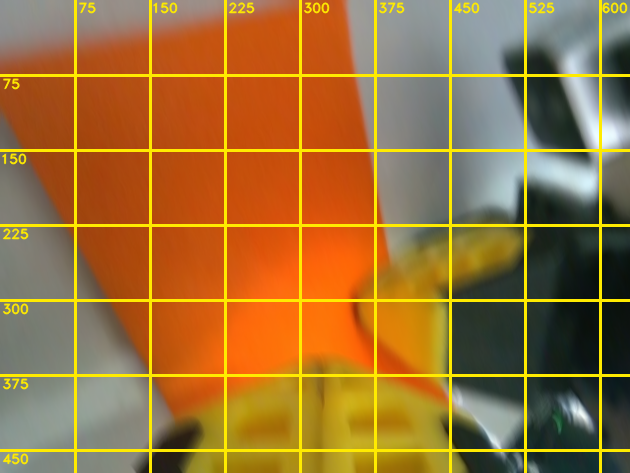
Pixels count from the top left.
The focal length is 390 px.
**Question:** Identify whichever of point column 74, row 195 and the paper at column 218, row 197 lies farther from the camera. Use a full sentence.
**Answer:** From the camera's viewpoint, the farther of point column 74, row 195 and the paper at column 218, row 197 is the paper at column 218, row 197.

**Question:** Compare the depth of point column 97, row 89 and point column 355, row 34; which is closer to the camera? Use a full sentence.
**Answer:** Between point column 97, row 89 and point column 355, row 34, the one that comes first in depth is point column 97, row 89.

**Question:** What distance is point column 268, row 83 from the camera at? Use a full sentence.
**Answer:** The camera is separated from point column 268, row 83 by 10.9 centimetres.

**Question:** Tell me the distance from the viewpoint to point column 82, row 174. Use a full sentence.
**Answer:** The image puts point column 82, row 174 at a depth of 8.4 centimetres.

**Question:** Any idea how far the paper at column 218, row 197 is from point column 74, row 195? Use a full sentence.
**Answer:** The vector from the paper at column 218, row 197 to point column 74, row 195 has a length of 3.4 centimetres.

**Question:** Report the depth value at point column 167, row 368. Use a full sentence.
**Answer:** The distance from the camera to point column 167, row 368 is 10.8 centimetres.

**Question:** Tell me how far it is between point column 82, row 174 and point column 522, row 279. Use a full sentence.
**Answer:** Point column 522, row 279 lies at a distance from point column 82, row 174 of about 12.2 centimetres.

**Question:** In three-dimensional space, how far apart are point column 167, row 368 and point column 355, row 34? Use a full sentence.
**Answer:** The distance of point column 167, row 368 from point column 355, row 34 is about 11.8 centimetres.

